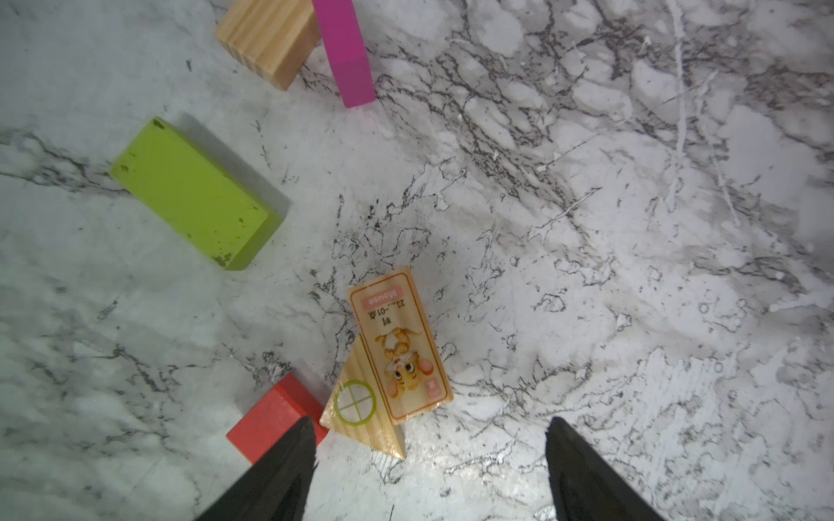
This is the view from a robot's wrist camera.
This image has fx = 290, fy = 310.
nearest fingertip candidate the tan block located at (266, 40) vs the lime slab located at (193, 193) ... lime slab
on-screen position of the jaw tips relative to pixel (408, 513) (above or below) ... above
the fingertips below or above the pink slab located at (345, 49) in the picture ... below
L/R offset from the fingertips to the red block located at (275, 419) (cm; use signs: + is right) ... -6.4
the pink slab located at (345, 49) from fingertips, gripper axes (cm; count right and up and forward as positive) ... (-3.0, 10.8, 7.5)
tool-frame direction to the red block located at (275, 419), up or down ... down
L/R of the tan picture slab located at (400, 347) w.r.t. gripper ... left
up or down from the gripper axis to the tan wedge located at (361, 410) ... down
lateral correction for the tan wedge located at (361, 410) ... left
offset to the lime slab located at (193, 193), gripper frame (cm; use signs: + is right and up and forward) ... (-9.7, 5.9, 6.1)
